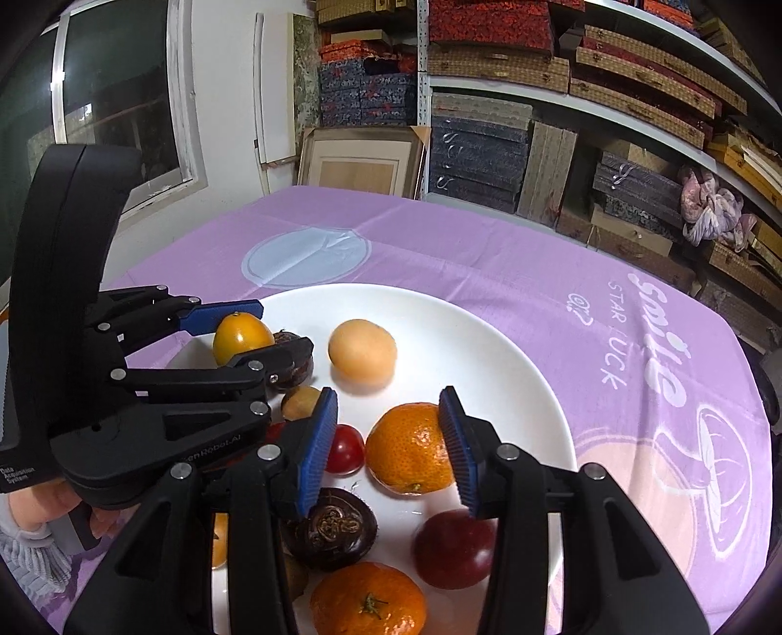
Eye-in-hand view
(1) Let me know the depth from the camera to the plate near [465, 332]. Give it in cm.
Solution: The camera is 20.1 cm from the plate near [465, 332].
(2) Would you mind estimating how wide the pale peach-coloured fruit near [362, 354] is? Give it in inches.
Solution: About 1.7 in across.
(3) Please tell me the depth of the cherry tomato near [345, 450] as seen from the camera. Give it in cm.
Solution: Approximately 13.9 cm.
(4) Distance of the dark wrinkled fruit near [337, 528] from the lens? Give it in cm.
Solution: It's 10.8 cm away.
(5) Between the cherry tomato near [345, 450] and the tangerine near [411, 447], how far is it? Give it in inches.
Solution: Just about 1.5 in.
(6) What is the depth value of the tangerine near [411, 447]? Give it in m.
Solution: About 0.118 m from the camera.
